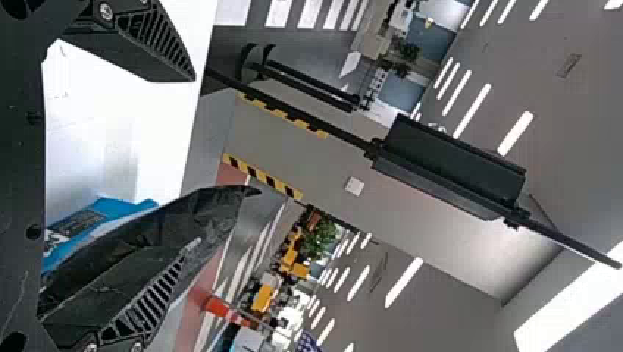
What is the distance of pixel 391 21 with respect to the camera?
26.624 feet

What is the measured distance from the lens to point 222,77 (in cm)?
167.8

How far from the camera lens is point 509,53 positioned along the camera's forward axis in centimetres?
539.4

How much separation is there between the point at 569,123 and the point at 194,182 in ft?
10.905

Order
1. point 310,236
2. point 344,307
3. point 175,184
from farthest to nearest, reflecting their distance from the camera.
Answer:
1. point 310,236
2. point 344,307
3. point 175,184

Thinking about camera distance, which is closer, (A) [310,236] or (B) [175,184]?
(B) [175,184]

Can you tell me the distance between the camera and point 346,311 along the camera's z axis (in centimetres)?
740.5

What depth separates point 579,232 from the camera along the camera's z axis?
217.6cm

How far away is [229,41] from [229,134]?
0.815 m

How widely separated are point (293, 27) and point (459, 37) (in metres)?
10.236

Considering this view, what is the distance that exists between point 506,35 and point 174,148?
727.3cm

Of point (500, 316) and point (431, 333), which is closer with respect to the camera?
point (500, 316)

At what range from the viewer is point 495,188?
1548 mm

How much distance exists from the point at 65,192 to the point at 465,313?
11.153 ft

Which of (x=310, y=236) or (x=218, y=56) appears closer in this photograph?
(x=218, y=56)

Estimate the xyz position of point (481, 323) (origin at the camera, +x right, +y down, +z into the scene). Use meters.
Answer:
(1.445, 1.281, 2.698)

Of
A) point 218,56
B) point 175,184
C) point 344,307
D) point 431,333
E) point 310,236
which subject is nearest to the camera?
point 175,184

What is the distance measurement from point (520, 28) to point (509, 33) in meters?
0.531

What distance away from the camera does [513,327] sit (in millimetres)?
2321

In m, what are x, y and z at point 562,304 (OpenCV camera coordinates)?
(1.594, 0.834, 2.011)

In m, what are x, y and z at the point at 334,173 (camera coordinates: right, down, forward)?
(0.171, -0.003, 2.484)

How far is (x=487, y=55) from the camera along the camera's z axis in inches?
264.28

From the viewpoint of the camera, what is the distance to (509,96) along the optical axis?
14.914 feet
